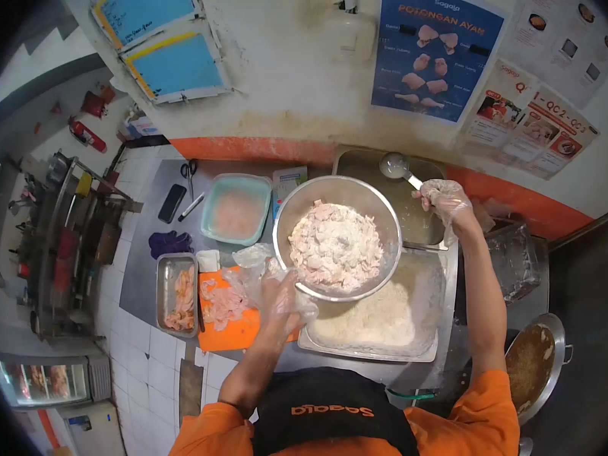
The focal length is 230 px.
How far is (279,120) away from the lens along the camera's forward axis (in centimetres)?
56.7

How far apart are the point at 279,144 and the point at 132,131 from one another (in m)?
2.35

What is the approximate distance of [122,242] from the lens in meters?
1.93

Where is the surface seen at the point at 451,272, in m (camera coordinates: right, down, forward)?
(0.464, 0.143, 0.620)

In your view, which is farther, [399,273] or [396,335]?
[399,273]

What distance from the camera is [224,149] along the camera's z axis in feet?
2.41

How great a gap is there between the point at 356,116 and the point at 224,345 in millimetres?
744

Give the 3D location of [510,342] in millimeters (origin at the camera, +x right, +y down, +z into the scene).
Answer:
(652, 372, 452)

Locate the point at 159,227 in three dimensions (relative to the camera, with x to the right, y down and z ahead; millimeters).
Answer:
(-545, -1, 753)

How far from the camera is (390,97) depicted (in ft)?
1.38

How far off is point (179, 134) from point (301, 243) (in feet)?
1.91

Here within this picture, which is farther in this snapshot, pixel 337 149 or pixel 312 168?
pixel 312 168

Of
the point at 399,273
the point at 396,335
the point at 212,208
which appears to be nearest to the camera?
the point at 396,335

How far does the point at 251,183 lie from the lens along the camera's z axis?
69.1 cm

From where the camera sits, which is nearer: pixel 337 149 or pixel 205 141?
pixel 337 149

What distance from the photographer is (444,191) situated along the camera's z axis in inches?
15.10

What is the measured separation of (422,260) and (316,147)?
17.17 inches

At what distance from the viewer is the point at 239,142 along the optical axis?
0.70 metres

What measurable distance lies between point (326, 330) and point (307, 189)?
0.38 metres

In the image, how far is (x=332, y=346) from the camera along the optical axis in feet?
1.55

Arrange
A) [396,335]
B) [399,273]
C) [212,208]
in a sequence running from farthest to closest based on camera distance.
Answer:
1. [212,208]
2. [399,273]
3. [396,335]

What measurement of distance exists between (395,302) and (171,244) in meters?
0.74

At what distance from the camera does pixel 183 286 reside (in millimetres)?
642
